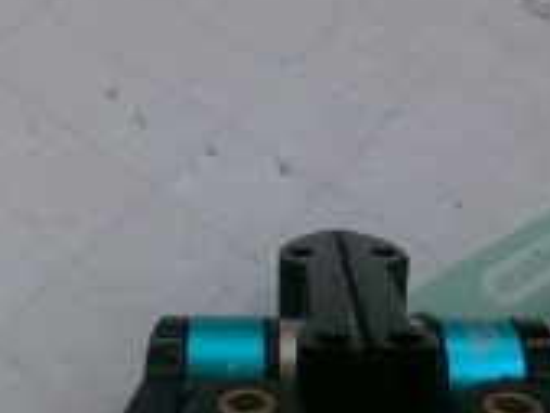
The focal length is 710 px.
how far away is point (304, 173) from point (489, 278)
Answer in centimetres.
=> 4.2cm
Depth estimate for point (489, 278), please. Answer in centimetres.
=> 10.6cm
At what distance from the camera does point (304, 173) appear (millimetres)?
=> 133mm
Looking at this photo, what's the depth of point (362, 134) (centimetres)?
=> 13.9cm
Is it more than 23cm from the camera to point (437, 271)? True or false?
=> false
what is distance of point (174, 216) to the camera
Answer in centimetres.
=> 12.7cm
